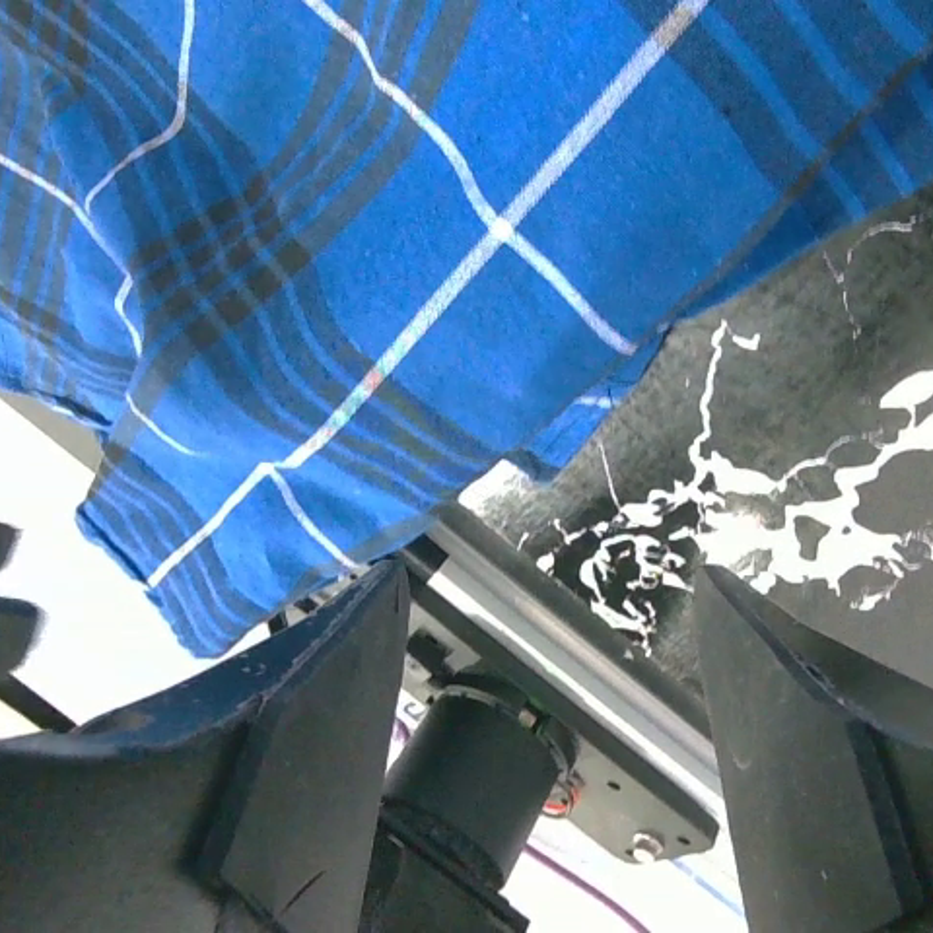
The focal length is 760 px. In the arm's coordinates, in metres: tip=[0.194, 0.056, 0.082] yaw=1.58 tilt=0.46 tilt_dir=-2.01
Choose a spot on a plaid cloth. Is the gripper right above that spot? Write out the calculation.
Plaid cloth: at (341, 253)
Where the gripper would land: (668, 381)
Offset right in the picture ≈ -0.074 m
Offset up in the picture ≈ 0.036 m
Picture right, in the arm's axes = (cos(yaw), sin(yaw)) = (cos(1.58), sin(1.58)) = (-0.009, 1.000)
Picture up, in the arm's axes = (-sin(yaw), cos(yaw)) = (-1.000, -0.009)
Move = offset right · picture right + offset up · picture up = -0.074 · (-0.009, 1.000) + 0.036 · (-1.000, -0.009) = (-0.035, -0.074) m
Target = tip + move = (0.194, 0.056) + (-0.035, -0.074) = (0.159, -0.018) m
Distance to move = √((-0.035)² + (-0.074)²) = 0.082 m
Lined up (within 0.02 m)? 0.082 ≥ 0.02, so no
